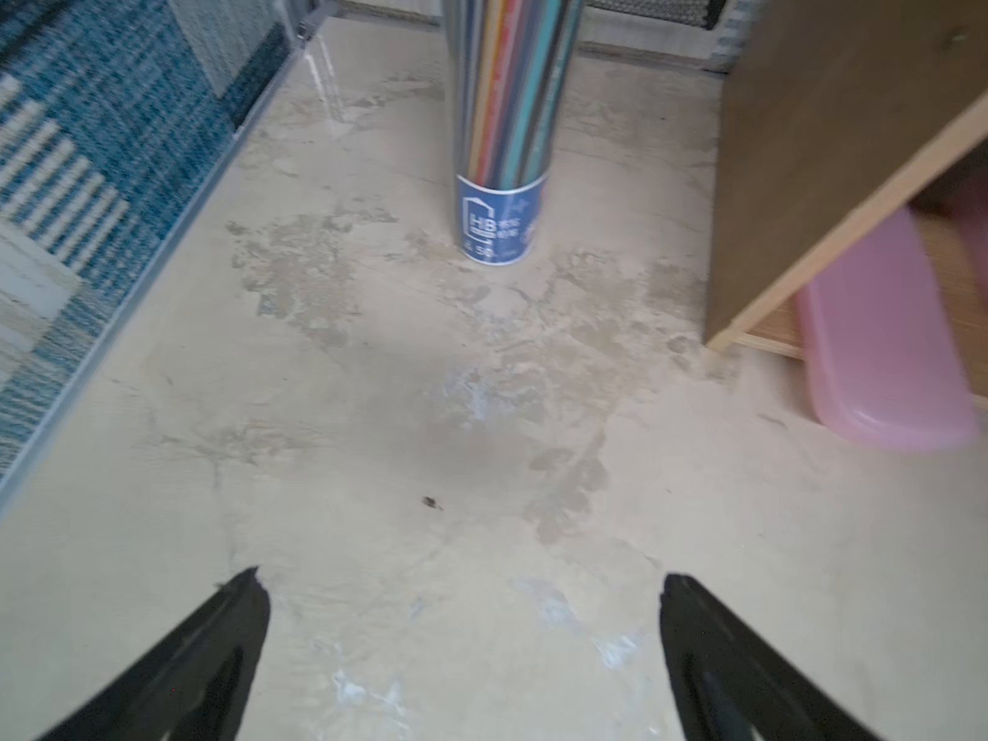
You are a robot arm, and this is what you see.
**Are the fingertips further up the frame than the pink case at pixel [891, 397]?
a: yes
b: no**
b: no

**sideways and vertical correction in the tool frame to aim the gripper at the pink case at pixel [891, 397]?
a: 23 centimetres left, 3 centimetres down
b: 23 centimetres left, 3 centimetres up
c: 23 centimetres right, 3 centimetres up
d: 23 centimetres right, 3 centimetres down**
d: 23 centimetres right, 3 centimetres down

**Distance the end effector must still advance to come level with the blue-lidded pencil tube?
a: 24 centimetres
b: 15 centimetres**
b: 15 centimetres

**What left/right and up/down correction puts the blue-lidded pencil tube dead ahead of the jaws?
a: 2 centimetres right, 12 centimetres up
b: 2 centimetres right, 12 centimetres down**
a: 2 centimetres right, 12 centimetres up

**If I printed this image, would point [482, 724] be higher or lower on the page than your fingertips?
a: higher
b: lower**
b: lower

